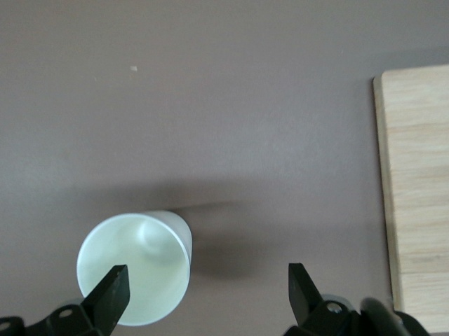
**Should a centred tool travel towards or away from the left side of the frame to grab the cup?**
Towards.

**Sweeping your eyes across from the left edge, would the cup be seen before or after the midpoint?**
Before.

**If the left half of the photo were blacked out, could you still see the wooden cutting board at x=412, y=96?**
Yes.

